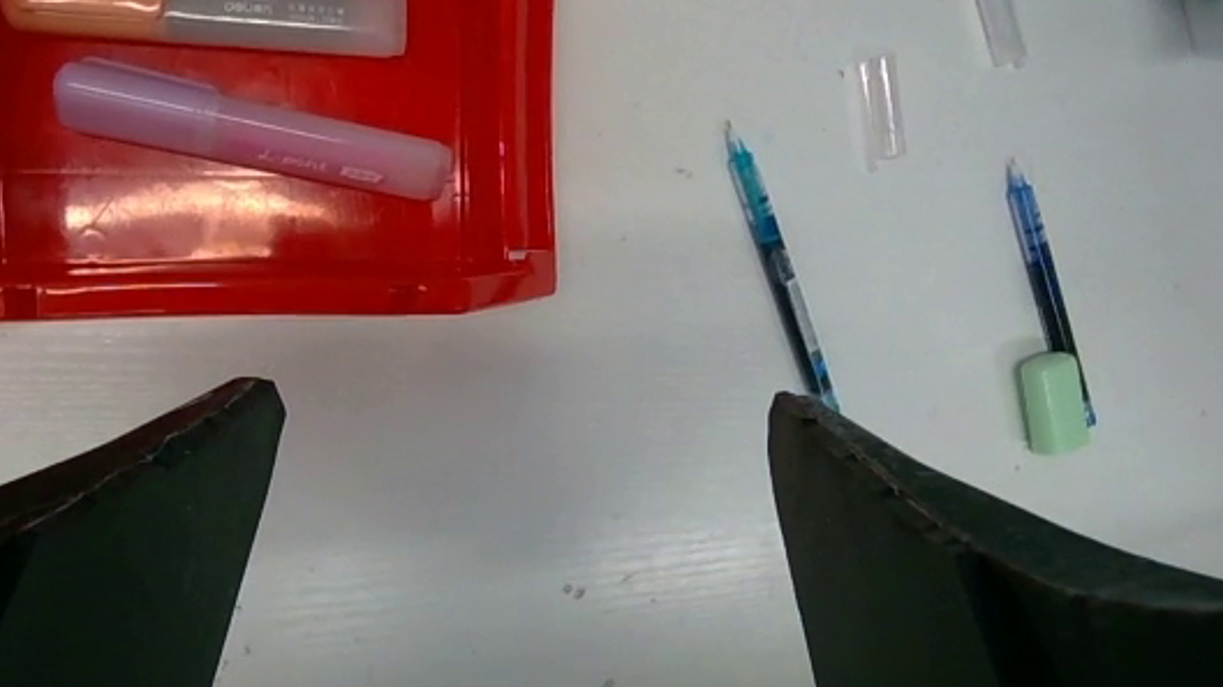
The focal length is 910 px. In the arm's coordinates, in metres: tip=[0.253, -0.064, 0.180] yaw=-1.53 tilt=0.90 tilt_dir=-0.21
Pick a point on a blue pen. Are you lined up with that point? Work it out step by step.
Blue pen: at (743, 163)
Going straight down, the gripper lands at: (392, 343)
Error right in the image ≈ 0.129 m
Error up in the image ≈ 0.067 m
Image right, in the arm's axes = (cos(yaw), sin(yaw)) = (cos(-1.53), sin(-1.53)) = (0.041, -0.999)
Image up, in the arm's axes = (-sin(yaw), cos(yaw)) = (0.999, 0.041)
Move = error right · image right + error up · image up = 0.129 · (0.041, -0.999) + 0.067 · (0.999, 0.041) = (0.072, -0.126) m
Target = tip + move = (0.253, -0.064) + (0.072, -0.126) = (0.325, -0.190) m
Length of the move = √(0.072² + (-0.126)²) = 0.145 m
Lined up (within 0.02 m)? 0.145 ≥ 0.02, so no
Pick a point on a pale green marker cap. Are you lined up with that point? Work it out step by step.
Pale green marker cap: at (1050, 387)
Going straight down, the gripper lands at: (392, 343)
Error right in the image ≈ 0.269 m
Error up in the image ≈ -0.020 m
Image right, in the arm's axes = (cos(yaw), sin(yaw)) = (cos(-1.53), sin(-1.53)) = (0.041, -0.999)
Image up, in the arm's axes = (-sin(yaw), cos(yaw)) = (0.999, 0.041)
Move = error right · image right + error up · image up = 0.269 · (0.041, -0.999) + (-0.020) · (0.999, 0.041) = (-0.009, -0.270) m
Target = tip + move = (0.253, -0.064) + (-0.009, -0.270) = (0.244, -0.334) m
Length of the move = √((-0.009)² + (-0.270)²) = 0.270 m
Lined up (within 0.02 m)? 0.270 ≥ 0.02, so no
